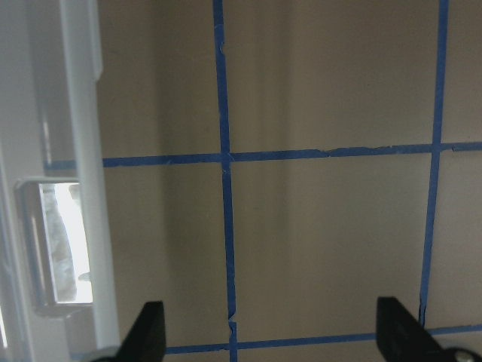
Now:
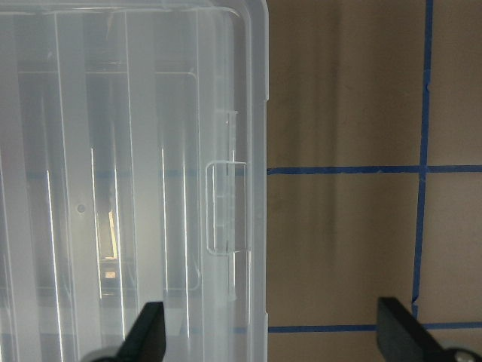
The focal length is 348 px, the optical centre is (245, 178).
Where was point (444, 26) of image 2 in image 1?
out of view
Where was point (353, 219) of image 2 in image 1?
[142, 224]
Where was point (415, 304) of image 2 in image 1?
[232, 321]
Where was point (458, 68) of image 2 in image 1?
[260, 21]
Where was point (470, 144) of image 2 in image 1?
[284, 124]
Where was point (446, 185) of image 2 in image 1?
[257, 177]
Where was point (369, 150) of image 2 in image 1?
[152, 135]
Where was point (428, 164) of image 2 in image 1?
[231, 151]
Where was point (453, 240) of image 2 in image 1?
[272, 244]
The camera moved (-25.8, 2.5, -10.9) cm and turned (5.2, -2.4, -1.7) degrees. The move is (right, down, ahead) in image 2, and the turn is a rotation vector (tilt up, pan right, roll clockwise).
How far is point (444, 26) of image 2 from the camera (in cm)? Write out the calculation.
Match in image 1: out of view, so can't triangulate
Depth ≈ 47.0 cm
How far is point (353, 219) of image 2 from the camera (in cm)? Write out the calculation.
Match in image 1: (142, 224)
Lens distortion: small
Corrected for the turn = (142, 224) rotated by (-5.2, 2.4, 1.7) degrees = (154, 253)
Parallax in x = 154 - 353 = -199 px
Pixels from centre = 154 - 245 = -91 px
Depth = (focal length · move right - pixels from centre · move ahead) / parallax = (348 · (-25.8) - (-91) · (-10.9)) / (-199) = (-8978.4 - 991.9) / (-199) = -9970.3 / (-199) = 50.1 cm
